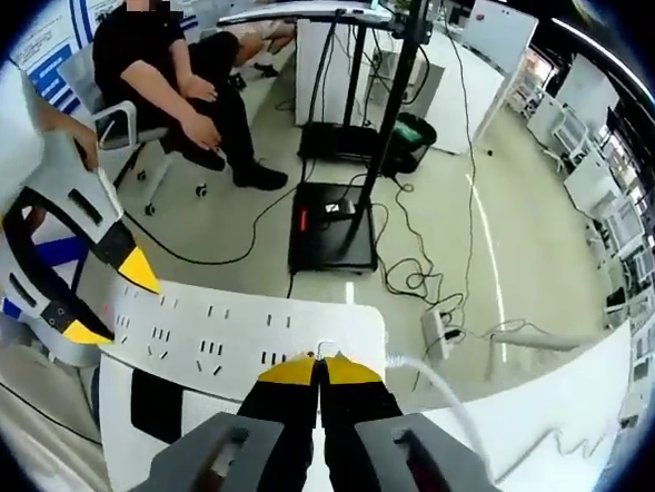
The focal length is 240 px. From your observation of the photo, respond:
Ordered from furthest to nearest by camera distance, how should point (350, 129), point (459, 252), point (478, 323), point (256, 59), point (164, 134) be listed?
point (256, 59), point (350, 129), point (459, 252), point (478, 323), point (164, 134)

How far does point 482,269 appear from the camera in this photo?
3.434 feet

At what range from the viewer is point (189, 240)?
0.986m

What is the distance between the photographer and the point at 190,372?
0.380ft

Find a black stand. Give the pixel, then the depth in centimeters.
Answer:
(348,203), 103.5 centimeters

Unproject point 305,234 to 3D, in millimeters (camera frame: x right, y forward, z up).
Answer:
(-93, 979, 49)

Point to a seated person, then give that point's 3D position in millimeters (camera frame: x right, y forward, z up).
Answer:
[177,81], at (-502, 525, 567)

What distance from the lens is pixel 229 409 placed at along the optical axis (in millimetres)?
120

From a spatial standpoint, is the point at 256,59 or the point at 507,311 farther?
the point at 256,59

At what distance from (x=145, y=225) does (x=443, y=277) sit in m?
1.570

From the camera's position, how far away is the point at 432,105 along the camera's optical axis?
115.1 cm

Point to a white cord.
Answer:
(464,414)

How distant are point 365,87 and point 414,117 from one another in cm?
33.8

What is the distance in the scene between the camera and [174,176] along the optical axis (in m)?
1.162

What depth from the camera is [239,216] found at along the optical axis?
1069 mm

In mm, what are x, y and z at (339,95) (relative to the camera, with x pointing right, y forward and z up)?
(84, 1240, 938)

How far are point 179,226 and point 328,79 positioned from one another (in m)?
1.180

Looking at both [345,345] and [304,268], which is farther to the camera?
[304,268]

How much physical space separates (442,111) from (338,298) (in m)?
1.289

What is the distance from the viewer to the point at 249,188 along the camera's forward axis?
1150 millimetres
